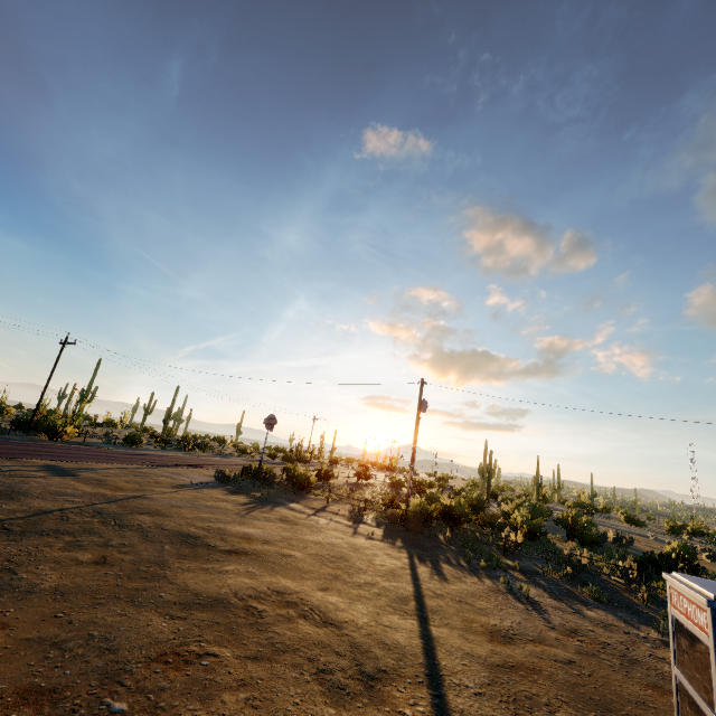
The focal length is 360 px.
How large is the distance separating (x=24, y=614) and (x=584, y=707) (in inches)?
355

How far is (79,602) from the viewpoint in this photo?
20.3 feet

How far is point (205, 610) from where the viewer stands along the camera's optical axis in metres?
6.62

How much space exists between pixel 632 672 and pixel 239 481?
20167 mm

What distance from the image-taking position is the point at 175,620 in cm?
613

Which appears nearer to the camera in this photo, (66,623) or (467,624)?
(66,623)

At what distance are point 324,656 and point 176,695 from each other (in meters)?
2.31

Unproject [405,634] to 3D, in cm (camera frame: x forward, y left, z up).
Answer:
(706, -94, -546)

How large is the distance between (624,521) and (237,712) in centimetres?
7122

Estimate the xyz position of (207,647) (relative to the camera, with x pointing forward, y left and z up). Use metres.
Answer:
(5.54, 2.33, -4.48)

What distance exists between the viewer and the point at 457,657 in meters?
6.59

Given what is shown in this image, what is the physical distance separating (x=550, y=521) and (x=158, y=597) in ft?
136

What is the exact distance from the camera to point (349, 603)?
807 cm

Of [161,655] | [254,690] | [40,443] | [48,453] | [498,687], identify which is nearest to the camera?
[254,690]

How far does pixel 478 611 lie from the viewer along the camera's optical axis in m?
9.09

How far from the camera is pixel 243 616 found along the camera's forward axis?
662cm

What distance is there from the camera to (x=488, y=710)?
5.21m

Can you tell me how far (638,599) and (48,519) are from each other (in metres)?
19.3

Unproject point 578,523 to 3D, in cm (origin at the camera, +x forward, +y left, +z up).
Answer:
(3064, -1891, -1412)

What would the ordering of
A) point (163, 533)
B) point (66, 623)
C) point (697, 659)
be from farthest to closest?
point (163, 533) → point (66, 623) → point (697, 659)

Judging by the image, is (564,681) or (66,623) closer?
(66,623)

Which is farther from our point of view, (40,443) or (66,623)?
(40,443)

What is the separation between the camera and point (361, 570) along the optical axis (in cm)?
1055
